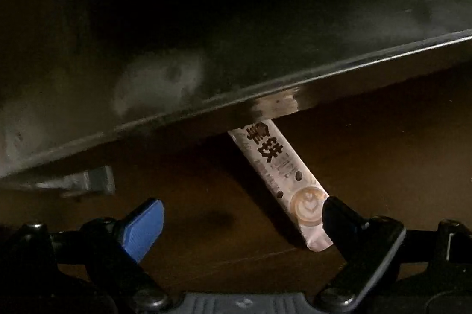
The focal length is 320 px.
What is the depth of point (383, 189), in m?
0.149
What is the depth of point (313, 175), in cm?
15.0
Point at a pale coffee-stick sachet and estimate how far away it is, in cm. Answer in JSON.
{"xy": [281, 179], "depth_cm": 15.2}
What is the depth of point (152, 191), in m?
0.176
